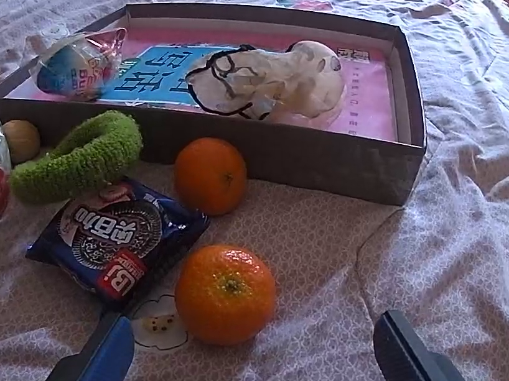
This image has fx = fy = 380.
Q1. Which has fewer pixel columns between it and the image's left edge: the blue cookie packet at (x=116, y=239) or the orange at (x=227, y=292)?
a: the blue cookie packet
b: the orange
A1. a

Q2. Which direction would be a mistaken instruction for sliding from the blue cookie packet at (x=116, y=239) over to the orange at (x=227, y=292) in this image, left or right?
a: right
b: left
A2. b

